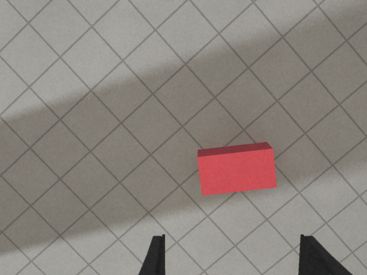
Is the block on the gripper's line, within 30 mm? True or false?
True.
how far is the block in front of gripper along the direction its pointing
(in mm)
95 mm.
